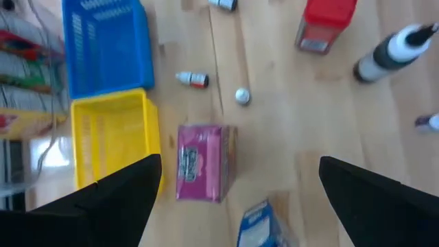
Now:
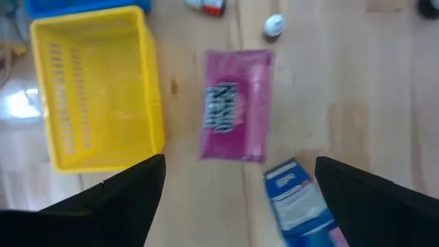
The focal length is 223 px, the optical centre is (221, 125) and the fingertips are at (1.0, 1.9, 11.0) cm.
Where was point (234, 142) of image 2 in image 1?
[198, 188]
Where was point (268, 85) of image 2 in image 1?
[217, 149]
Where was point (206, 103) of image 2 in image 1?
[179, 160]
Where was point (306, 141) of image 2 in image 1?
[278, 184]
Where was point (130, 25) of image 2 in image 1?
[138, 100]
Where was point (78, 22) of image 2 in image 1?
[102, 100]
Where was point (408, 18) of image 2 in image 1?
[348, 84]
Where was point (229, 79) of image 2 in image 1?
[192, 144]
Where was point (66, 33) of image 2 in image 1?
[94, 108]
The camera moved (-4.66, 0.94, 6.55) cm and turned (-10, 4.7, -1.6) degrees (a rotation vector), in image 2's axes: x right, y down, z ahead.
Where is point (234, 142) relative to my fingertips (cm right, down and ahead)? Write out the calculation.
Same point in image 1: (198, 188)
Lens distortion: small
Without the rotation = (198, 188) rotated by (10, -4.7, 1.6) degrees = (179, 147)
Parallax in x = 179 − 234 = -55 px
Pixels from centre = 179 − 221 = -42 px
Depth = (focal length × move right − pixels from centre × move ahead) ÷ parallax = (223 × (-4.66) − (-42) × 6.55) ÷ (-55) = (-1039.18 − (-275.1)) ÷ (-55) = -764.08 ÷ (-55) = 13.9 cm
Right of the camera = (x − centre x) × depth ÷ focal length = (234 − 221) × 13.9 ÷ 223 = 0.8 cm
Down from the camera = (y − centre y) × depth ÷ focal length = (142 − 125) × 13.9 ÷ 223 = 1.1 cm
From the fingertips = (right, down, depth) − fingertips = (0.8, 1.1, 13.9) − (1.0, 1.9, 11.0) = (-0.2, -0.8, 2.9) cm
If I closed now, would that point be between the fingertips? no
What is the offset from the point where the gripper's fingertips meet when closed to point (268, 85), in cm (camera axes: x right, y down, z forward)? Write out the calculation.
Same point in image 1: (217, 149)
Lens distortion: small
Without the rotation = (217, 149) rotated by (10, -4.7, 1.6) degrees = (199, 110)
Parallax in x = 199 − 268 = -69 px
Pixels from centre = 199 − 221 = -22 px
Depth = (focal length × move right − pixels from centre × move ahead) ÷ parallax = (223 × (-4.66) − (-22) × 6.55) ÷ (-69) = (-1039.18 − (-144.1)) ÷ (-69) = -895.08 ÷ (-69) = 13.0 cm
Right of the camera = (x − centre x) × depth ÷ focal length = (268 − 221) × 13.0 ÷ 223 = 2.7 cm
Down from the camera = (y − centre y) × depth ÷ focal length = (85 − 125) × 13.0 ÷ 223 = -2.3 cm
From the fingertips = (right, down, depth) − fingertips = (2.7, -2.3, 13.0) − (1.0, 1.9, 11.0) = (1.7, -4.2, 2.0) cm
If I closed now, would that point be between the fingertips? no
